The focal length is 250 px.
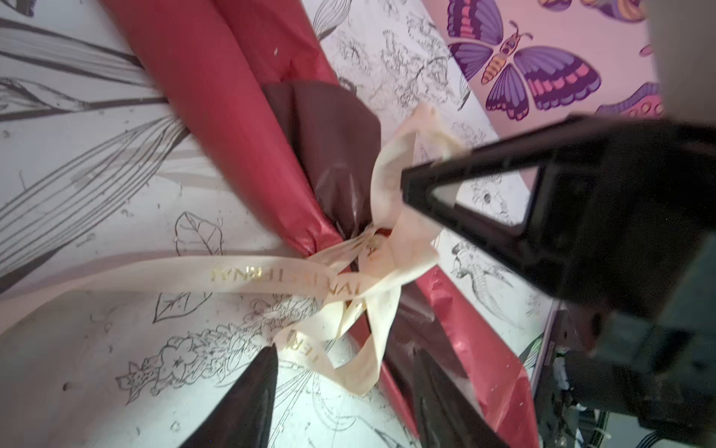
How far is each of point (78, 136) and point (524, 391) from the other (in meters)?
0.38

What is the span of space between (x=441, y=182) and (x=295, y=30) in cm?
12.7

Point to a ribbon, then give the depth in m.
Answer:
(271, 275), 0.191 m

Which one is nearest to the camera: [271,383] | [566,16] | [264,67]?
[271,383]

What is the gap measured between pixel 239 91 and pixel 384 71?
0.27 metres

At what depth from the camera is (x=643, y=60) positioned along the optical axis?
1.290 ft

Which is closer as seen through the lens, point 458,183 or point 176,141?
point 458,183

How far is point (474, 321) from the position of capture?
21.7 cm

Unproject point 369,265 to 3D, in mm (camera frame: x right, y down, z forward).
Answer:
(17, 29, 164)

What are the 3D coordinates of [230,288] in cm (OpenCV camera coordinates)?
(-7.9, 4.5, 17.5)

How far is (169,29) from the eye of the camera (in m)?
0.15

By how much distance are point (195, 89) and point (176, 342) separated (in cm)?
14.5

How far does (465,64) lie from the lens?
1.831ft

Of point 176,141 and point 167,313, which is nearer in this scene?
point 167,313

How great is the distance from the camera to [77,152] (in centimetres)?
15.3

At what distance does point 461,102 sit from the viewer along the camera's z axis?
18.43 inches

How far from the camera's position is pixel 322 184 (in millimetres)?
170

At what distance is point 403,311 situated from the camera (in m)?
0.17
